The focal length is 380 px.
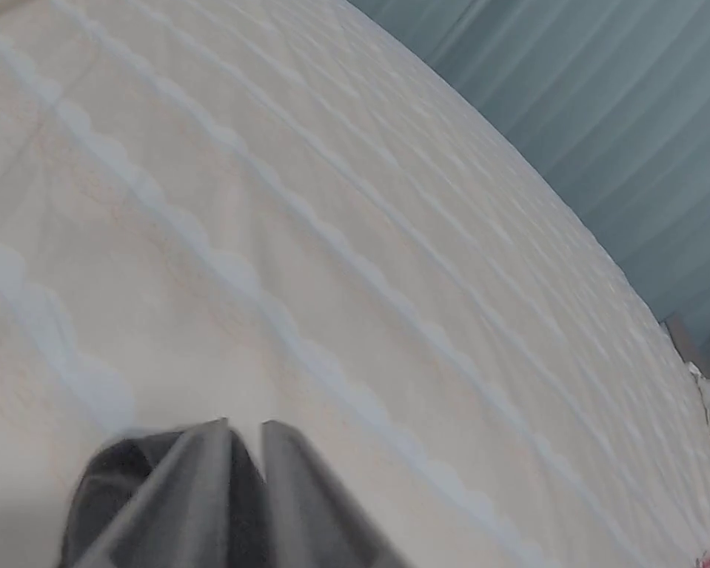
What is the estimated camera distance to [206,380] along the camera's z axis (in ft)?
0.422

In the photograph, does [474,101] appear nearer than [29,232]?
No

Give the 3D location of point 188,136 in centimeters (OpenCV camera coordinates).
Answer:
(-9.0, -8.1, 18.8)

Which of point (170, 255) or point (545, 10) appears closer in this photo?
point (170, 255)

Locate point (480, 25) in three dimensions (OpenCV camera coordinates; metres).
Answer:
(0.420, -0.745, 1.018)

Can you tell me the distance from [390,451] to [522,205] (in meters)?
0.503

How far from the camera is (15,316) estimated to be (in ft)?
0.297

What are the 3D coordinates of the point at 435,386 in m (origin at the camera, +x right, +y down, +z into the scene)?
(0.045, 0.055, 0.213)

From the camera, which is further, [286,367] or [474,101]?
[474,101]

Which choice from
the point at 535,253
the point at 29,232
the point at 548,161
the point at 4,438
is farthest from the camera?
the point at 548,161

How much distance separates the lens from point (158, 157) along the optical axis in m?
0.165

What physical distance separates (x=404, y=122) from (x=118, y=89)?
1.110 ft

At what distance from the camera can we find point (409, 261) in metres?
0.264

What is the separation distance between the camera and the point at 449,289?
27.9 centimetres

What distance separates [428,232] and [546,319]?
0.171 m

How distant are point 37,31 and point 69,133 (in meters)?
0.105

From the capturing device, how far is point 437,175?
400mm

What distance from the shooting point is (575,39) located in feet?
3.145

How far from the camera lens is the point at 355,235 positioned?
0.238 m

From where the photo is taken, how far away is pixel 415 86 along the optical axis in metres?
0.604

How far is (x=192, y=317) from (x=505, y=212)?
1.452 ft

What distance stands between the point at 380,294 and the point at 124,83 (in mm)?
196

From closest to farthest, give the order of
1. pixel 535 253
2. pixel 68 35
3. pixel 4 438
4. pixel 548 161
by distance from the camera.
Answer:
pixel 4 438
pixel 68 35
pixel 535 253
pixel 548 161
